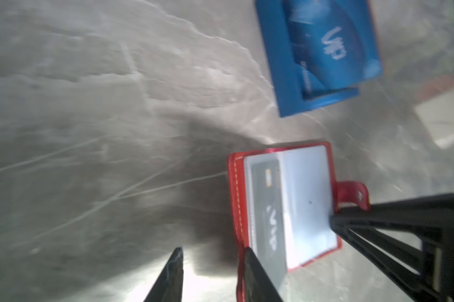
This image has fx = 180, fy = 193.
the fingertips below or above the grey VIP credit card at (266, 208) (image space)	below
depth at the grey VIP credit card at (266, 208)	130 millimeters
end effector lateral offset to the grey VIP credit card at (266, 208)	right by 35 millimeters
